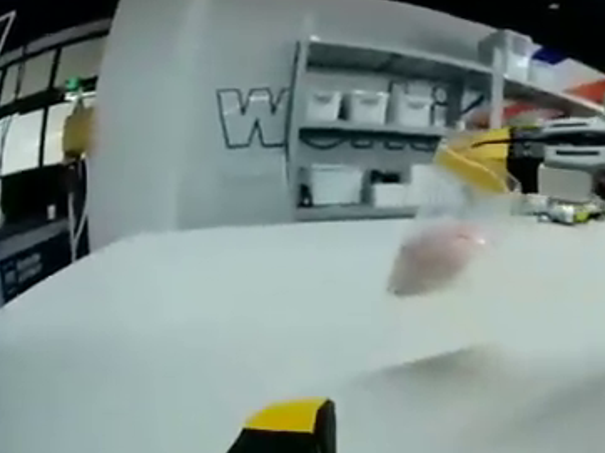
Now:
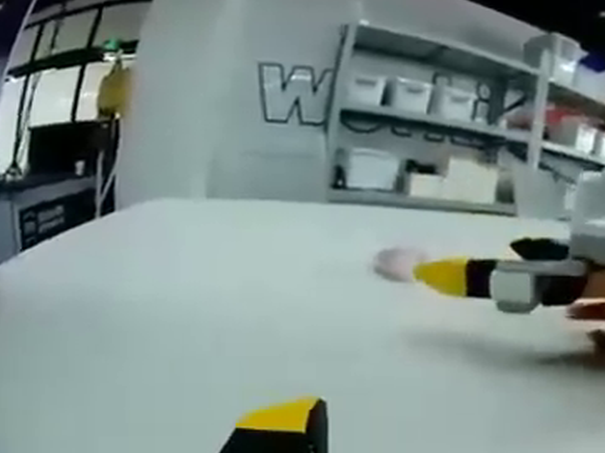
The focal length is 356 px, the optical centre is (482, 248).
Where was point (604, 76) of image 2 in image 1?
[559, 67]
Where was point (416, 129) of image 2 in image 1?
[376, 140]
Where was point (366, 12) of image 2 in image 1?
[317, 28]
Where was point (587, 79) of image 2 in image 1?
[542, 72]
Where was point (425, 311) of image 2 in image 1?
[387, 317]
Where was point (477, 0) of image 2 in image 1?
[426, 5]
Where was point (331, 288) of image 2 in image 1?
[300, 305]
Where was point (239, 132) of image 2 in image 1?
[203, 161]
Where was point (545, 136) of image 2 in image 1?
hidden
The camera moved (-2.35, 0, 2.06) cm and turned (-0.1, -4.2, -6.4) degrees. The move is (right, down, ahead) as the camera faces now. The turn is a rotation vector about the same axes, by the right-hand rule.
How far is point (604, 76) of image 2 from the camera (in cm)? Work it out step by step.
Match in image 1: (559, 67)
Lens distortion: too large to triangulate
Estimated depth ~ 406.4 cm
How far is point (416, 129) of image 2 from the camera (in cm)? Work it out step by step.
Match in image 1: (376, 140)
Lens distortion: too large to triangulate
Estimated depth ~ 281.4 cm
